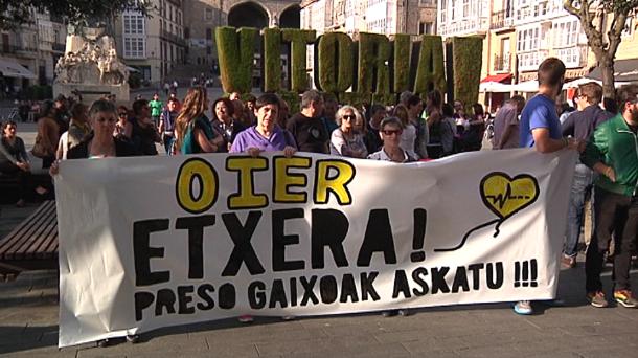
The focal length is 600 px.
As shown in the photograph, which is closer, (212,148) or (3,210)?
(212,148)

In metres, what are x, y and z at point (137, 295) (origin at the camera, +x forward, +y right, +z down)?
(4.17, -1.25, 0.80)

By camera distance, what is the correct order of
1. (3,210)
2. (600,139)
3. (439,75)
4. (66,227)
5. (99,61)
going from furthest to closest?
(99,61) → (439,75) → (3,210) → (600,139) → (66,227)

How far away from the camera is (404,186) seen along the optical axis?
4.59 meters

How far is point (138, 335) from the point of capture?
4.20 metres

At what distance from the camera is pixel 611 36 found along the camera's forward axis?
42.6 feet

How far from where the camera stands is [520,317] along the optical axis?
4750mm

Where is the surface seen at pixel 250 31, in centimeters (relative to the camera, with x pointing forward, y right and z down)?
(1873, -212, -455)

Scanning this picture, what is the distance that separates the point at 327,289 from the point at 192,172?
1.32 m

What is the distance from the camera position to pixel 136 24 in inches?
3029

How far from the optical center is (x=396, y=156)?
4.86 meters

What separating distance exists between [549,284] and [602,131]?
1.31 metres

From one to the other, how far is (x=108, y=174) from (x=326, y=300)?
5.93ft

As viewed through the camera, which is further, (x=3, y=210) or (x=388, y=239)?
(x=3, y=210)

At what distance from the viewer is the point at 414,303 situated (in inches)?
183

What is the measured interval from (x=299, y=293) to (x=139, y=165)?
1473 millimetres

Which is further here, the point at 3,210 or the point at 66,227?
the point at 3,210

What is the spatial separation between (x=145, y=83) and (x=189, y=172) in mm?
69838

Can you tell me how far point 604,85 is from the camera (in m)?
12.9

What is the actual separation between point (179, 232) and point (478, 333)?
7.48ft

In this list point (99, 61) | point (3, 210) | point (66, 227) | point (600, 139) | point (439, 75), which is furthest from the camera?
point (99, 61)

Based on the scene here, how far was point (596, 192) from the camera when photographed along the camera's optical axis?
5.07 metres

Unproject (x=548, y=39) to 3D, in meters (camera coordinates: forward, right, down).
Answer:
(36.59, 13.90, -8.45)
